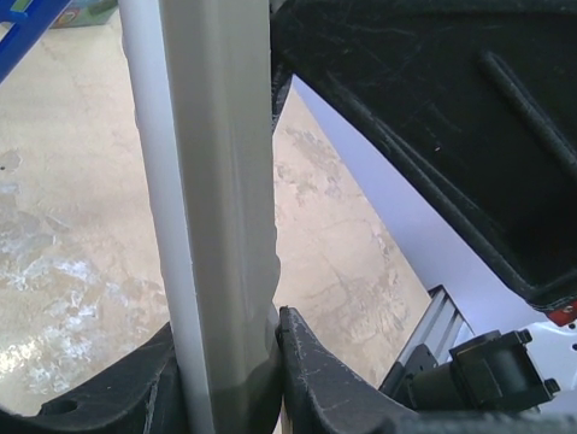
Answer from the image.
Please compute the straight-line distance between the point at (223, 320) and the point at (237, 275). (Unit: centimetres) 1.0
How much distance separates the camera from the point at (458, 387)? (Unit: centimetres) 48.2
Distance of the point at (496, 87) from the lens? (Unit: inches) 3.3
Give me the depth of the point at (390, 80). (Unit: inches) 3.3
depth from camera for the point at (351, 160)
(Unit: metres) 0.796
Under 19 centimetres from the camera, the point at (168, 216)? yes
